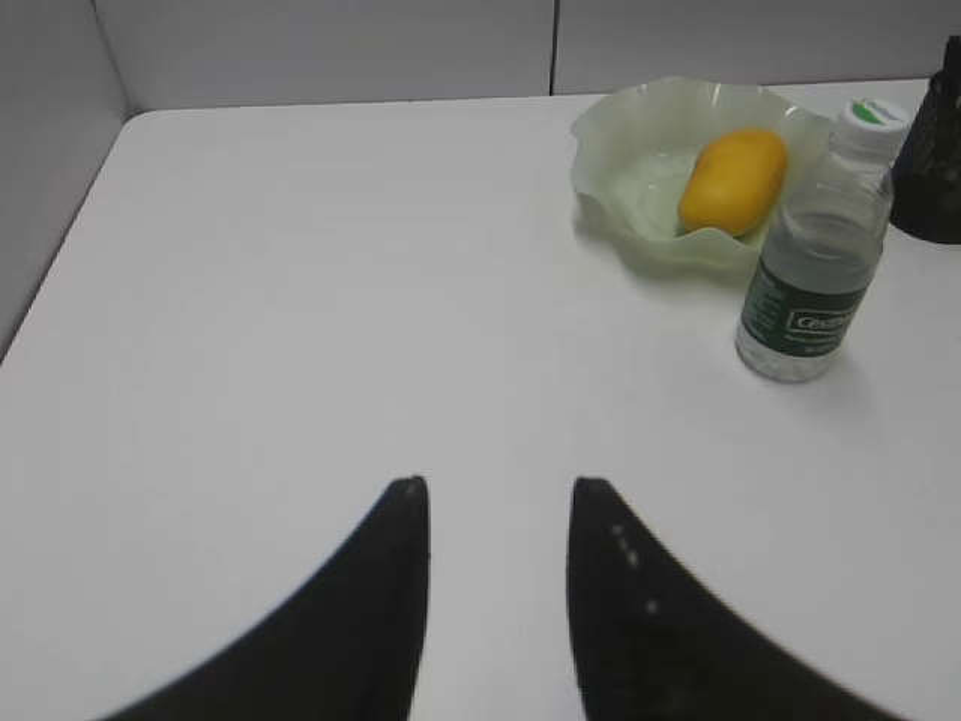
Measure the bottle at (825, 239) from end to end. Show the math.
True span ≈ 17.0 cm
Edges: (773, 379), (879, 99)
Span in the image = √((879 − 773)² + (379 − 99)²) = 299 px
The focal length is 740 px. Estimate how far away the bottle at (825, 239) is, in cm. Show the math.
Depth = focal length × true span / span in the image = 740 × 17.0 / 299 = 42.1 cm
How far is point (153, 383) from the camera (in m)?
0.462
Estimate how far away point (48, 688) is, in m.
0.338
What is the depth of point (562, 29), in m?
0.667
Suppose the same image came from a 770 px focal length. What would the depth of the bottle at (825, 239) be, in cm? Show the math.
Depth = focal length × true span / span in the image = 770 × 17.0 / 299 = 43.8 cm
